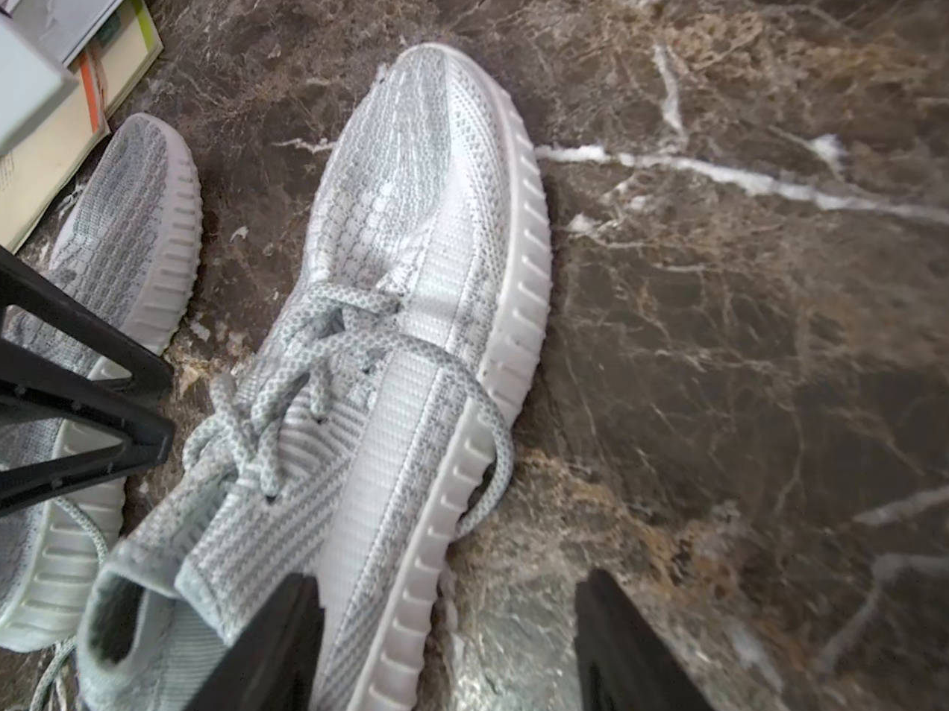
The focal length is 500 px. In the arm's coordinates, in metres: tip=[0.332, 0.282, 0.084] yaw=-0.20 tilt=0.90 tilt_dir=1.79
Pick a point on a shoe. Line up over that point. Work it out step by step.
Shoe: at (341, 450)
Where the gripper would land: (546, 563)
Gap right in the image ≈ -0.043 m
Gap up in the image ≈ 0.029 m
Image right, in the arm's axes = (cos(yaw), sin(yaw)) = (cos(-0.20), sin(-0.20)) = (0.980, -0.199)
Image up, in the arm's axes = (-sin(yaw), cos(yaw)) = (0.199, 0.980)
Move = gap right * image right + gap up * image up = -0.043 * (0.980, -0.199) + 0.029 * (0.199, 0.980) = (-0.036, 0.037) m
Goal = tip + move = (0.332, 0.282) + (-0.036, 0.037) = (0.296, 0.319) m
Length of the move = sqrt((-0.036)^2 + 0.037^2) = 0.052 m
Already lined up (within 0.02 m)? 0.052 >= 0.02, so no
